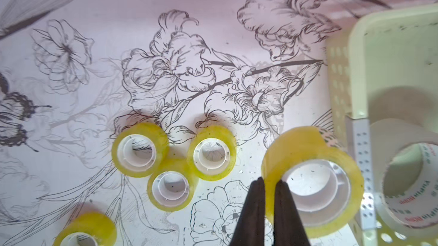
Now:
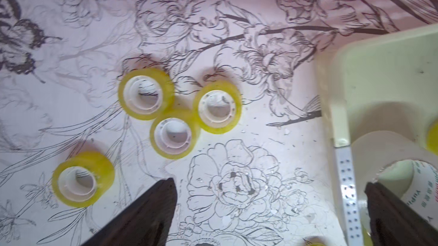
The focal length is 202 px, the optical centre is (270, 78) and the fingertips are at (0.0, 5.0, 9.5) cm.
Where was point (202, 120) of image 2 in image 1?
[198, 169]
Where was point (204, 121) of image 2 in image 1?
[200, 170]
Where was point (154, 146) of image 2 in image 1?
[153, 201]
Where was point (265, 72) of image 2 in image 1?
[255, 111]
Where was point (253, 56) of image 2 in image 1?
[242, 97]
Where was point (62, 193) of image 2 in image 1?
out of view
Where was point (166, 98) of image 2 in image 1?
[161, 151]
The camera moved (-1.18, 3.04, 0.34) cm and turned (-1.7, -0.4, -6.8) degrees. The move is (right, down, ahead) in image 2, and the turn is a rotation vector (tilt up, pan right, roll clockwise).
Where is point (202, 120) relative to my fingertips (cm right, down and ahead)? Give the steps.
Match in image 1: (198, 169)
Lens distortion: small, but non-square pixels can throw off triangulation
Depth by eye ≈ 19.4 cm
Right of the camera ≈ -6.5 cm
Down from the camera ≈ 3.8 cm
Offset = (right, down, depth) - fingertips = (-6.5, 3.8, 19.4) - (0.0, 5.0, 9.5) = (-6.5, -1.2, 9.9) cm
Between the fingers? no
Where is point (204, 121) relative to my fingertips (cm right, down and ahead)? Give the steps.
Match in image 1: (200, 170)
Lens distortion: small, but non-square pixels can throw off triangulation
Depth by eye ≈ 19.5 cm
Right of the camera ≈ -6.4 cm
Down from the camera ≈ 3.9 cm
Offset = (right, down, depth) - fingertips = (-6.4, 3.9, 19.5) - (0.0, 5.0, 9.5) = (-6.4, -1.1, 10.0) cm
Between the fingers? no
